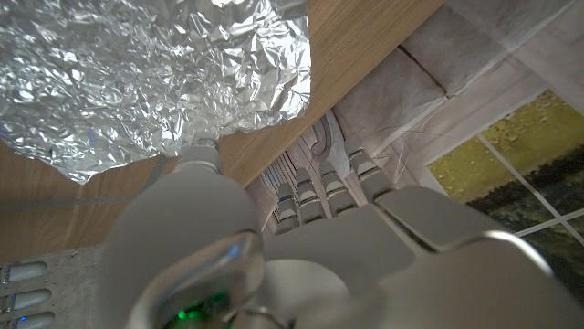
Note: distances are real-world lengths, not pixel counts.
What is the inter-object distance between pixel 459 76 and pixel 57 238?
0.765 metres

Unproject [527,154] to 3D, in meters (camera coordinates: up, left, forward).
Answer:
(0.018, -0.308, 0.260)

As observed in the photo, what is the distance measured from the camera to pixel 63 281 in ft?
1.444

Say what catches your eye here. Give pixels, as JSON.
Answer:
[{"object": "foil", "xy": [138, 73]}]

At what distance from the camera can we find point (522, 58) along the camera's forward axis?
0.866 ft

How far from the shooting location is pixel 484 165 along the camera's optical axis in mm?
286

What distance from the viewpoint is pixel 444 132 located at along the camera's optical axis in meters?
0.316

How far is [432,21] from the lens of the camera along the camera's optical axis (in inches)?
13.05

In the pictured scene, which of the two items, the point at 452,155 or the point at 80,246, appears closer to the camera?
the point at 452,155

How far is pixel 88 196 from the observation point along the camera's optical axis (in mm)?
340

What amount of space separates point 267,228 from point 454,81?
0.489m

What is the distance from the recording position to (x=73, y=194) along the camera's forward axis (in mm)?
320

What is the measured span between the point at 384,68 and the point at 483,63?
0.137 meters

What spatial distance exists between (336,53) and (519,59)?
235mm

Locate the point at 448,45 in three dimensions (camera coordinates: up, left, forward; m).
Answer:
(0.178, -0.250, 0.315)

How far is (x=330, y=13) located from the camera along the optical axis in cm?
25.0

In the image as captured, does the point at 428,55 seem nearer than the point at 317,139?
Yes

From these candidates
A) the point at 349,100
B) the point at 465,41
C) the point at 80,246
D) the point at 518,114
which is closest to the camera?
the point at 518,114
